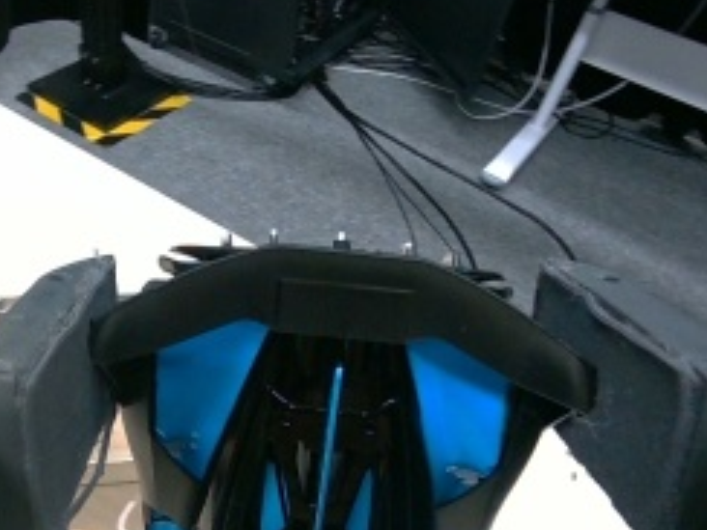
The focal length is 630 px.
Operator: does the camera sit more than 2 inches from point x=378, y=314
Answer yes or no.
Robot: yes
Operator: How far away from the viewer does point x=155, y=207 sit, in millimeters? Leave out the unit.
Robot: 518
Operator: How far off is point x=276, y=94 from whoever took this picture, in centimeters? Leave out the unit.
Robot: 175.8
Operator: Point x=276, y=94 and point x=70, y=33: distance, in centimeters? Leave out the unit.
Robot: 65.2
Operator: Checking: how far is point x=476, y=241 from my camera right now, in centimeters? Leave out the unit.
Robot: 152.3
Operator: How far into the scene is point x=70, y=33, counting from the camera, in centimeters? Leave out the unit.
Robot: 176.3
